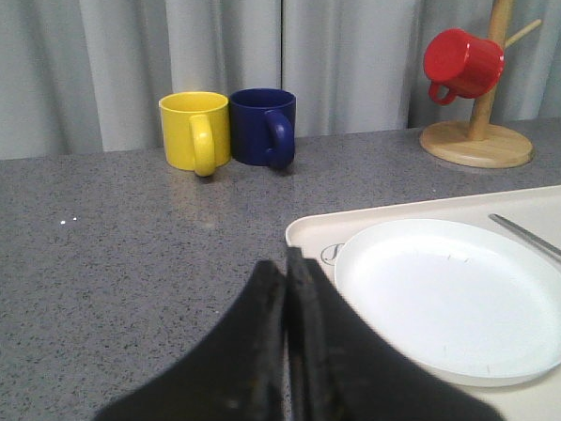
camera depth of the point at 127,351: 13.4 inches
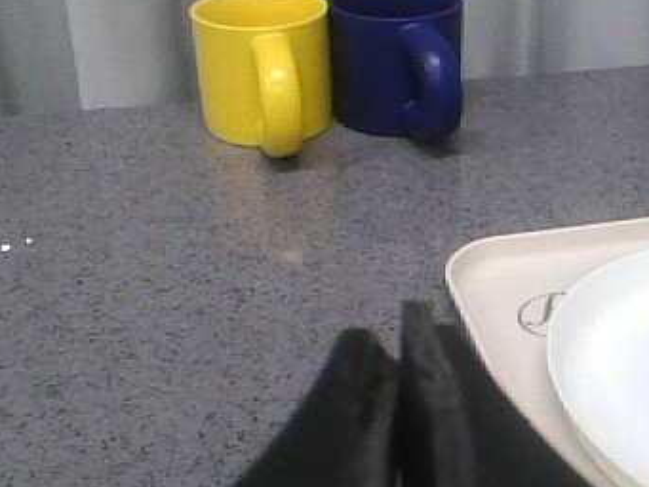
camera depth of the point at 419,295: 17.7 inches
